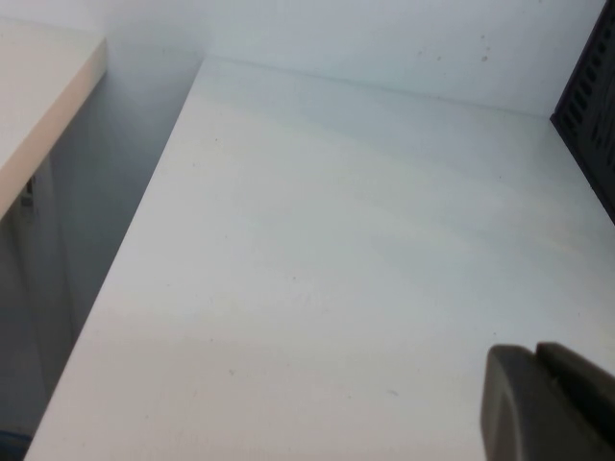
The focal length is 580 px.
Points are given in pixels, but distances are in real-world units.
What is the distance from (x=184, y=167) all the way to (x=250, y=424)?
8.81 inches

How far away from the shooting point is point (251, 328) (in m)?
0.33

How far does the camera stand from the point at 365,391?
30.6 cm

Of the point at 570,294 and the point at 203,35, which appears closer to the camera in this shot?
the point at 570,294

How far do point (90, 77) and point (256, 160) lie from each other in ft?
0.71

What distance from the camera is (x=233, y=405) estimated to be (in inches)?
11.23

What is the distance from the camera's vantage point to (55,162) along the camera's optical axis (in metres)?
0.70

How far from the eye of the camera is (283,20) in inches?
22.79

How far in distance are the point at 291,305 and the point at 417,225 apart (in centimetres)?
13.6

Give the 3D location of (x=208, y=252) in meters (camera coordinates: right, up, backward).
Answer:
(-0.061, -0.009, -0.369)

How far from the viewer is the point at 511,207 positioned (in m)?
0.47

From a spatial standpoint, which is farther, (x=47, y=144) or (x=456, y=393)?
(x=47, y=144)

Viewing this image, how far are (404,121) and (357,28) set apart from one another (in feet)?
0.35

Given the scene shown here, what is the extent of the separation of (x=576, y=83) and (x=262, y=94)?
1.018 feet

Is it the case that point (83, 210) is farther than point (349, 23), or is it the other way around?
point (83, 210)

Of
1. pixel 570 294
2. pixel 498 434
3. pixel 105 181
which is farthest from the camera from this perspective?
pixel 105 181

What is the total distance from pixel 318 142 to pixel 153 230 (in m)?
0.18

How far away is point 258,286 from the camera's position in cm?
35.3

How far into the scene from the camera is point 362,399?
0.989ft

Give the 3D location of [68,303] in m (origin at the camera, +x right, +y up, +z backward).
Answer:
(-0.335, -0.094, -0.833)

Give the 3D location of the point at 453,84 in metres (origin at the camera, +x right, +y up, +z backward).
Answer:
(0.155, 0.161, -0.608)

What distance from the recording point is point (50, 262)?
743 mm

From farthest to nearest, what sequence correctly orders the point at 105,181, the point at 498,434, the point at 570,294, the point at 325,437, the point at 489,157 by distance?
the point at 105,181 > the point at 489,157 > the point at 570,294 > the point at 325,437 > the point at 498,434
